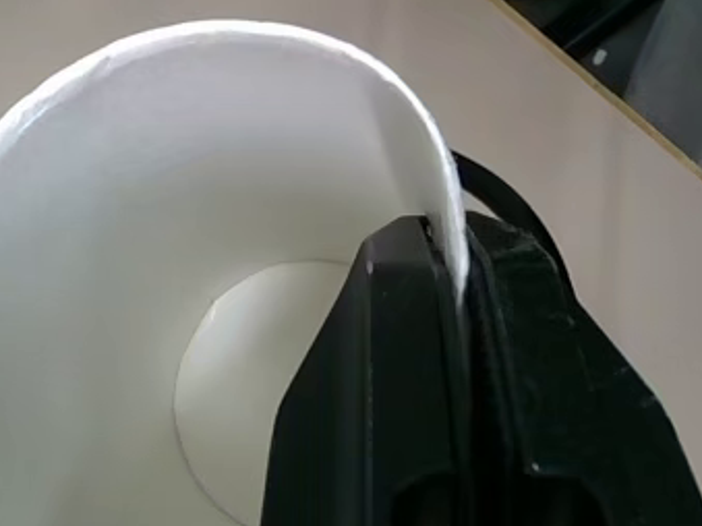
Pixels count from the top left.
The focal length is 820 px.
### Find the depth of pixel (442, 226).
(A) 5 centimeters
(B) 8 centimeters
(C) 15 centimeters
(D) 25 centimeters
B

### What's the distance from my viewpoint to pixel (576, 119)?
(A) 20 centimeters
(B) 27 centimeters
B

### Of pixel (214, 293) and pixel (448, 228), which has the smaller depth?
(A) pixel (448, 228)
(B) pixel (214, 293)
A

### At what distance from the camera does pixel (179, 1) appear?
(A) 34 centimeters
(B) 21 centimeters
A

